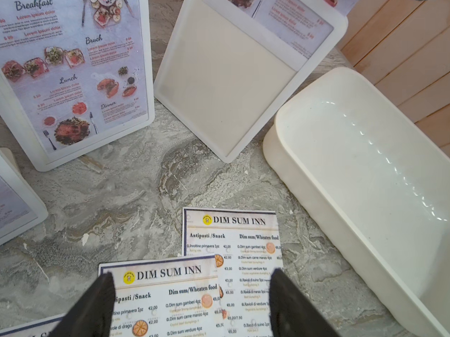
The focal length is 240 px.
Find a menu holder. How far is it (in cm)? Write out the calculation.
Location: (257, 30)
Edges: (182, 6), (291, 94)
Size in the image = sqrt((291 - 182)^2 + (94 - 6)^2) = 140 px
Actual size ≈ 16.1 cm
Depth = focal length * actual size / size in the image = 240 * 16.1 / 140 = 27.6 cm
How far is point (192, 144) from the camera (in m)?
0.366
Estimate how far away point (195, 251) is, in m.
0.303
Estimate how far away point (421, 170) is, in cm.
40.5
